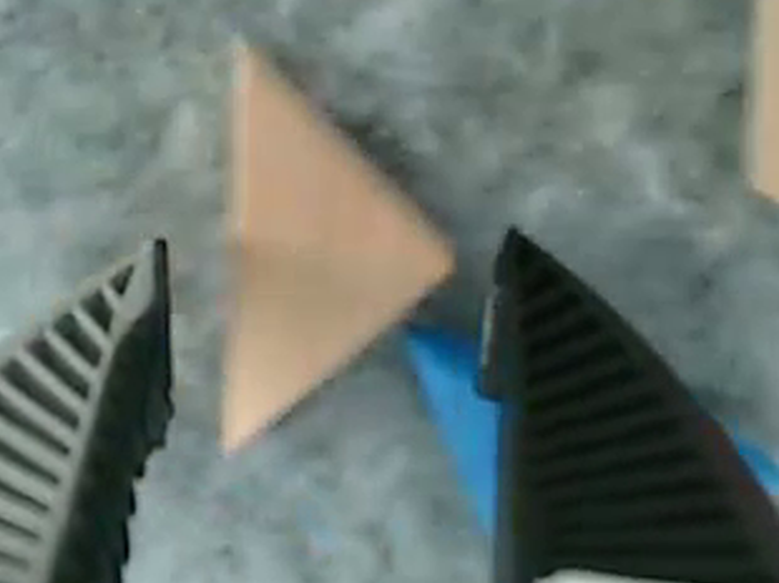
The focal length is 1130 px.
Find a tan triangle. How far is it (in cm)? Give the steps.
Pixel: (302, 212)
Opposite edges: (230, 248), (453, 255)
Size in the image = √((453 − 230)² + (255 − 248)²) = 223 px
Actual size ≈ 2.5 cm
Distance = focal length × actual size / size in the image = 1130 × 2.5 / 223 = 12.7 cm
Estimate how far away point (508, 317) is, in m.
0.111
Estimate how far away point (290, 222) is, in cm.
12.4
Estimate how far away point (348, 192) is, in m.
0.123
